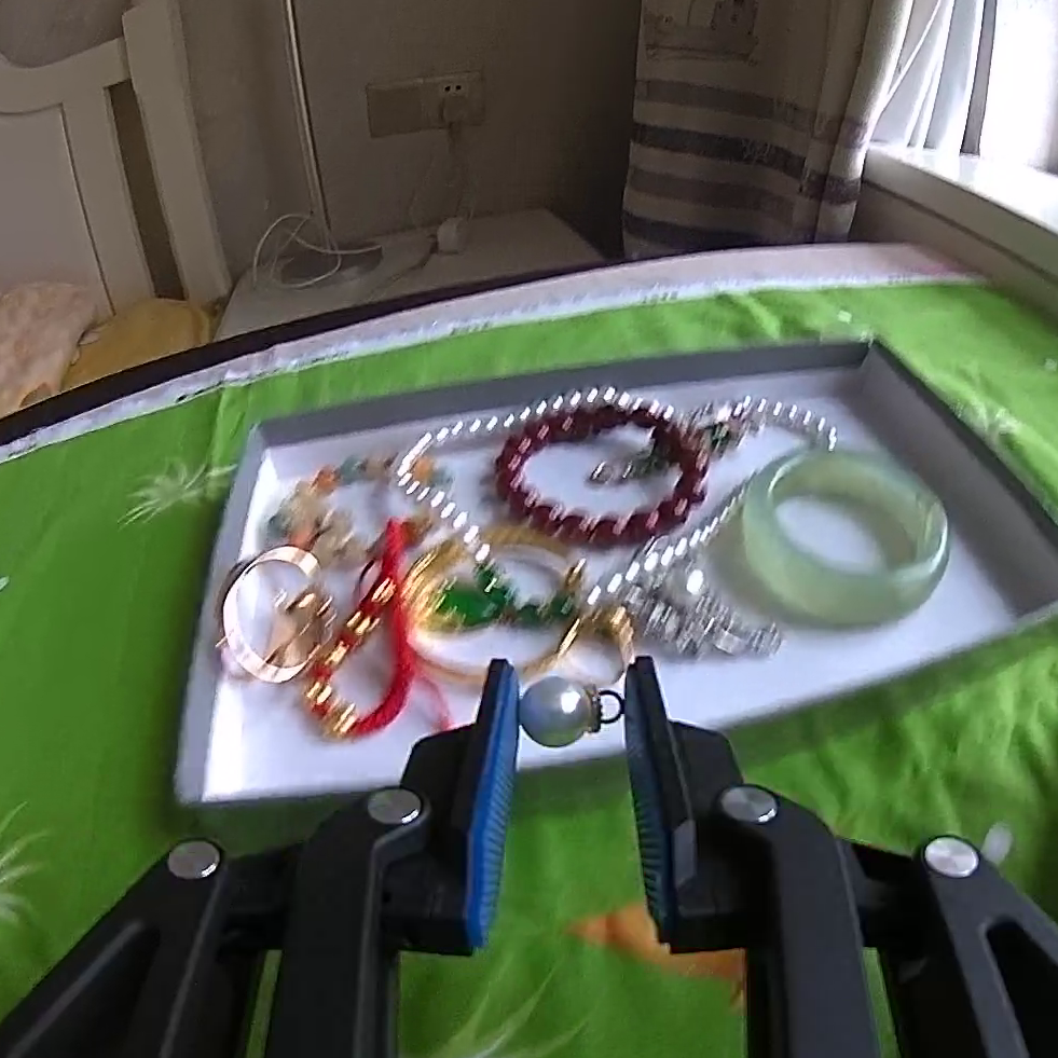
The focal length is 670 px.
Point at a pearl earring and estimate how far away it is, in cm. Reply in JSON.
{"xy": [559, 712], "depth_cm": 11.6}
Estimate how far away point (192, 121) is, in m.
0.706
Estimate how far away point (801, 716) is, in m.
0.160
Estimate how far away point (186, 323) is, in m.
0.784
